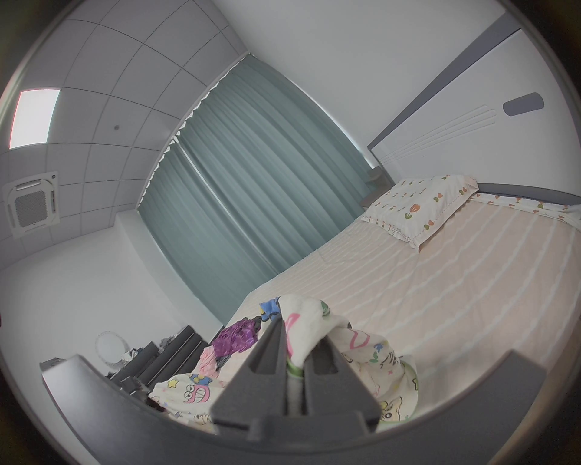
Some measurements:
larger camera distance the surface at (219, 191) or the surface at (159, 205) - the surface at (159, 205)
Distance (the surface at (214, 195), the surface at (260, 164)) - 73 cm
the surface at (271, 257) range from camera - 194 cm
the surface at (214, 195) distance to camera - 188 cm
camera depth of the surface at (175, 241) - 223 cm
